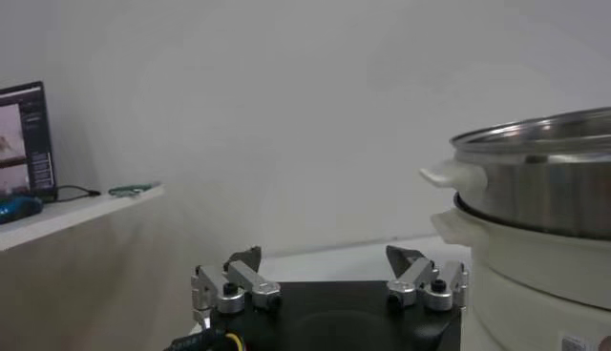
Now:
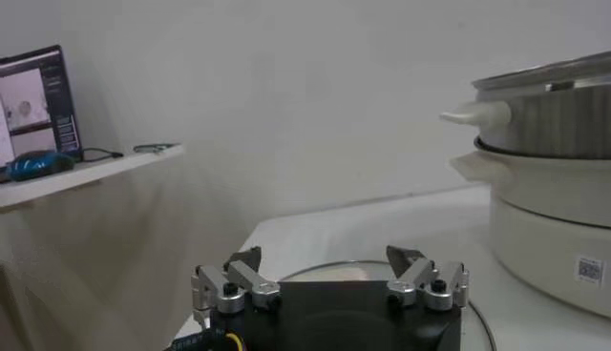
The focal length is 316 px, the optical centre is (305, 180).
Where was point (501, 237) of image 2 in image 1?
[483, 300]
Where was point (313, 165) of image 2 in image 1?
[296, 207]
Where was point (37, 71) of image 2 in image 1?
[16, 106]
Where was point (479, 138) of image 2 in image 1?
[458, 196]
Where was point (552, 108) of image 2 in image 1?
[527, 179]
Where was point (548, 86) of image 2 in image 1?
[523, 157]
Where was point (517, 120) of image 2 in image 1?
[494, 187]
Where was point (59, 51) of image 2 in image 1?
[41, 88]
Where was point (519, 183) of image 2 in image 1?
[499, 250]
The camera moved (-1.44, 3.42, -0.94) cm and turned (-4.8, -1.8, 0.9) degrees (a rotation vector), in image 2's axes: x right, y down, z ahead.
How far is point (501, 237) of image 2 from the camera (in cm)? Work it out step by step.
Same point in image 1: (483, 300)
Lens distortion: small
Corrected for the turn = (483, 300) rotated by (4.8, 1.8, -0.9) degrees = (493, 270)
Disparity in y = 270 - 237 = 33 px
Pixels from centre = 270 - 180 = 90 px
Depth = (focal length * move down - pixels from centre * move ahead) / disparity = (316 * 3.42 - 90 * (-0.94)) / 33 = (1080.72 - (-84.6)) / 33 = 1165.32 / 33 = 35.3 cm
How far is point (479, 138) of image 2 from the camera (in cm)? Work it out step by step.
Same point in image 1: (458, 196)
Lens distortion: small
Corrected for the turn = (458, 196) rotated by (4.8, 1.8, -0.9) degrees = (470, 167)
Disparity in y = 167 - 138 = 29 px
Pixels from centre = 167 - 180 = -13 px
Depth = (focal length * move down - pixels from centre * move ahead) / disparity = (316 * 3.42 - (-13) * (-0.94)) / 29 = (1080.72 - 12.22) / 29 = 1068.5 / 29 = 36.8 cm
